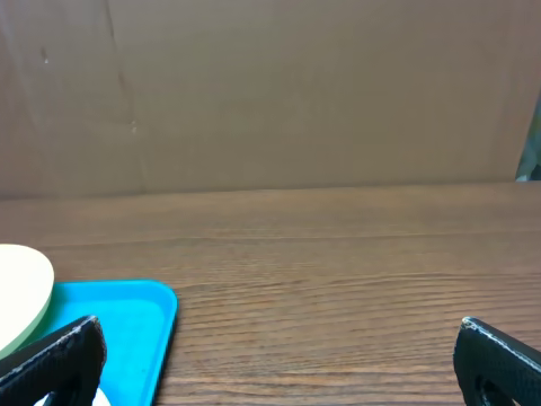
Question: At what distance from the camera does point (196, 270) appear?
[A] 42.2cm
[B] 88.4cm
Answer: [A] 42.2cm

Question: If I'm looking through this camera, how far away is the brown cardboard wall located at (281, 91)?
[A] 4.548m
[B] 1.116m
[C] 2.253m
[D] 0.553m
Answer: [D] 0.553m

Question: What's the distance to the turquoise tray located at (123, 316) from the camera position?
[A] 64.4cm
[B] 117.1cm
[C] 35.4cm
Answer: [C] 35.4cm

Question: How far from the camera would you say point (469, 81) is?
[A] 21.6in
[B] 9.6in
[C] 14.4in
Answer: [A] 21.6in

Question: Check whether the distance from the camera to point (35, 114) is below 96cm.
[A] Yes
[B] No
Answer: [A] Yes

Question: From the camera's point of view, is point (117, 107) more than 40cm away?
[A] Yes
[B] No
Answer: [A] Yes

